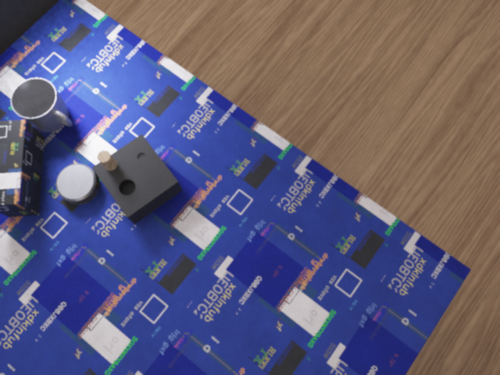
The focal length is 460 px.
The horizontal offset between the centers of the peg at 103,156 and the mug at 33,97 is 0.221 m.
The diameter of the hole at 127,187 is 0.034 m.
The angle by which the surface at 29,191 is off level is 90°.
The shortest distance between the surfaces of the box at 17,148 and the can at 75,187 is 0.045 m.
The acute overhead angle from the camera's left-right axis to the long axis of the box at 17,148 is 86°.
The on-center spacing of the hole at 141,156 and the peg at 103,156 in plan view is 0.065 m.
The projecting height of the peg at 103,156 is 0.049 m.
